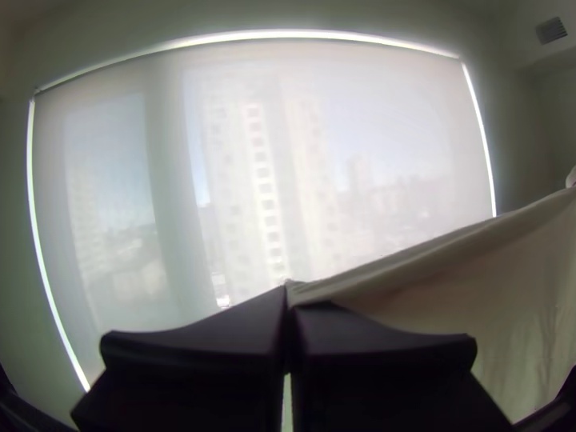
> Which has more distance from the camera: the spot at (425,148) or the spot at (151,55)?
spot at (425,148)
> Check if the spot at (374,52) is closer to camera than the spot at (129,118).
no
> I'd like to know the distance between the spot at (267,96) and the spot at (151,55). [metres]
0.447
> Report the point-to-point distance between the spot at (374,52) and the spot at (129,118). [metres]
0.919
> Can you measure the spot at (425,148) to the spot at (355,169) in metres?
0.324
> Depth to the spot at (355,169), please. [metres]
0.898
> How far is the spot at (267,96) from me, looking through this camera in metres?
0.838
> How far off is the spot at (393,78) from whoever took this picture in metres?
0.914
